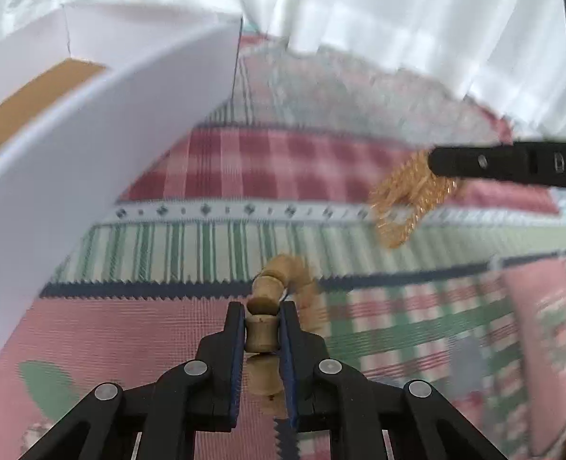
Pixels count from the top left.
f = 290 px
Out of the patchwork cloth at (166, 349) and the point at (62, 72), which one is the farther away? The point at (62, 72)
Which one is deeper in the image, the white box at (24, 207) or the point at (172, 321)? The point at (172, 321)
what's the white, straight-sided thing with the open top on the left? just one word box
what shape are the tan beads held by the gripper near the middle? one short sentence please they're rounded, a bit like little barrels.
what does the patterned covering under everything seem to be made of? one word fabric
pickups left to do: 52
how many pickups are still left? 52 pickups left
